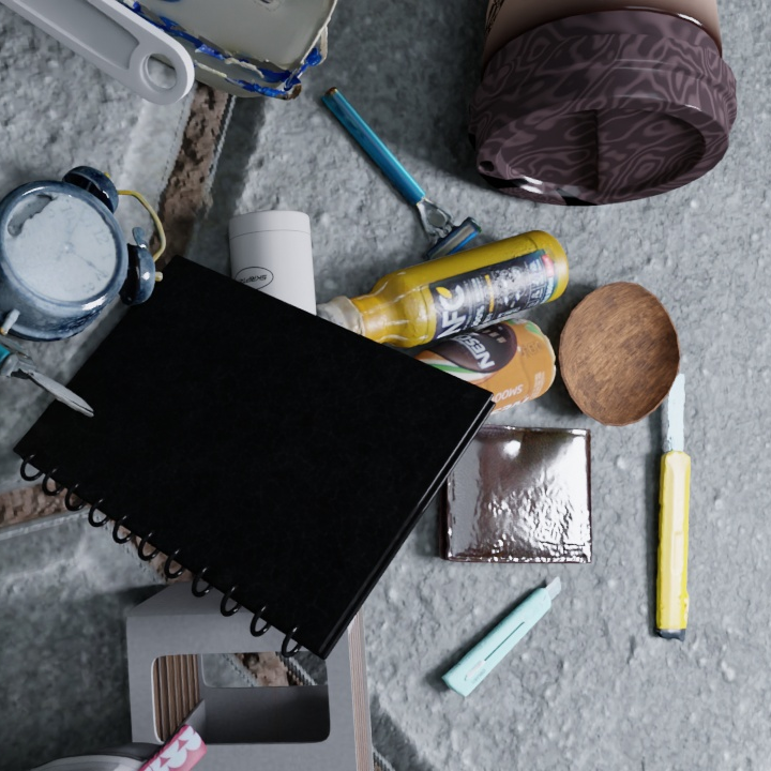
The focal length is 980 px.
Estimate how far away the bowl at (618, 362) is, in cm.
74.1
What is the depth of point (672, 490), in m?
0.750
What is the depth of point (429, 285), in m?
0.647
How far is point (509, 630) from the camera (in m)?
0.692
